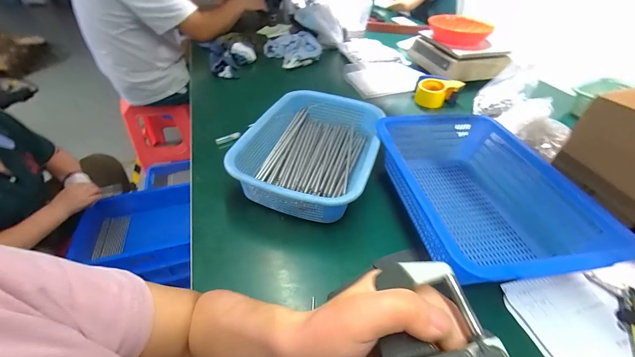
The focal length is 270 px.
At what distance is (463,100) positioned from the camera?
0.803 m

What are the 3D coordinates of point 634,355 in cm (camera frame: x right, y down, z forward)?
(40.4, 22.6, 34.0)

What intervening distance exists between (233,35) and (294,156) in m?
0.617

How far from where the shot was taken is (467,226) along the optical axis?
48.7 cm

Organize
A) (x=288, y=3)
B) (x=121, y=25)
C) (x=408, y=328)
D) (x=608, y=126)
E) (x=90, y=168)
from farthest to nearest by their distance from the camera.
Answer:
(x=288, y=3)
(x=90, y=168)
(x=121, y=25)
(x=608, y=126)
(x=408, y=328)

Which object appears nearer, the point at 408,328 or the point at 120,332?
the point at 408,328

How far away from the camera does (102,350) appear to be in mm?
194

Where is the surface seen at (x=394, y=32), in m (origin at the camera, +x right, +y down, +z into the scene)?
(0.349, -0.659, 1.206)

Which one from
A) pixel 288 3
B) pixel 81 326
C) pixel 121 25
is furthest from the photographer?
pixel 288 3

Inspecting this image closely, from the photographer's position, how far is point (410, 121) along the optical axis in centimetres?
55.1

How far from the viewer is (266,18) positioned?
3.603 feet

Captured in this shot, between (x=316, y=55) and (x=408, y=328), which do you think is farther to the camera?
(x=316, y=55)

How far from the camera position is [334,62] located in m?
1.059

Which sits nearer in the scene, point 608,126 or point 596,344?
point 596,344

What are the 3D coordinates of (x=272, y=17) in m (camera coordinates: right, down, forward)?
(-0.191, -0.675, 1.121)

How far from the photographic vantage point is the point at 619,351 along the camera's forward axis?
34.5 cm

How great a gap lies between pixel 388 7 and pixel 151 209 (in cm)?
152.3

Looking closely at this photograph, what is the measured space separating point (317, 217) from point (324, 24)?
89.4 centimetres

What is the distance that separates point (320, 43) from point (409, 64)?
1.135 feet

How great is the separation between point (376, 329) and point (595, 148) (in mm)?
640

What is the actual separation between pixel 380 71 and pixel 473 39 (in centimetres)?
31.1

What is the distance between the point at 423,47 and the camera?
952 millimetres

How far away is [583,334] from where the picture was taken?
14.16 inches
